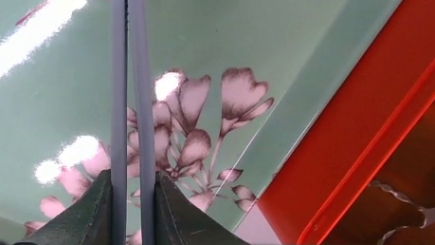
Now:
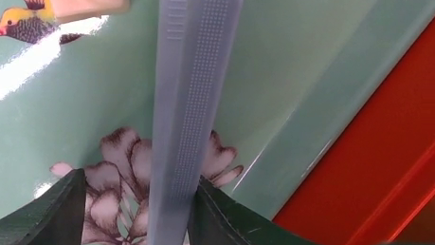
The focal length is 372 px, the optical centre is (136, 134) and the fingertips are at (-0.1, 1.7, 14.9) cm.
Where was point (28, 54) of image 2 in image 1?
[93, 7]
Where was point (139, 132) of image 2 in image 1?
[187, 73]
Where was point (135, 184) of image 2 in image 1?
[183, 119]
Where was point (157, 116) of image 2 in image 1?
[203, 57]
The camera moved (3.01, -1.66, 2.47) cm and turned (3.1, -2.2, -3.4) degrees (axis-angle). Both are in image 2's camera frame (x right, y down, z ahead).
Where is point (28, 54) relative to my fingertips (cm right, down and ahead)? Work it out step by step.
Same point in image 1: (93, 7)
Lens distortion: small
Corrected for the turn = (93, 7) rotated by (-3.1, 2.2, 3.4) degrees = (115, 28)
Parallax in x = 115 - 28 = 87 px
Pixels from centre = 115 - 136 = -21 px
Depth = (focal length · move right - pixels from centre · move ahead) / parallax = (372 · 3.01 - (-21) · 2.47) / 87 = (1119.72 - (-51.87)) / 87 = 1171.59 / 87 = 13.5 cm
Right of the camera = (x - centre x) · depth / focal length = (28 - 136) · 13.5 / 372 = -3.9 cm
Down from the camera = (y - centre y) · depth / focal length = (54 - 134) · 13.5 / 372 = -2.9 cm
From the fingertips = (right, down, depth) - fingertips = (-3.9, -2.9, 13.5) - (-0.1, 1.7, 14.9) = (-3.8, -4.6, -1.4) cm
Between the fingers? no
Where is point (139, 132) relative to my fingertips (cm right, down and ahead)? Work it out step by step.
Same point in image 1: (187, 73)
Lens distortion: small
Corrected for the turn = (187, 73) rotated by (-3.1, 2.2, 3.4) degrees = (204, 97)
Parallax in x = 204 - 139 = 65 px
Pixels from centre = 204 - 136 = 68 px
Depth = (focal length · move right - pixels from centre · move ahead) / parallax = (372 · 3.01 - 68 · 2.47) / 65 = (1119.72 - 167.96) / 65 = 951.76 / 65 = 14.6 cm
Right of the camera = (x - centre x) · depth / focal length = (139 - 136) · 14.6 / 372 = 0.1 cm
Down from the camera = (y - centre y) · depth / focal length = (132 - 134) · 14.6 / 372 = -0.1 cm
From the fingertips = (right, down, depth) - fingertips = (0.1, -0.1, 14.6) - (-0.1, 1.7, 14.9) = (0.2, -1.8, -0.3) cm
Between the fingers? maybe
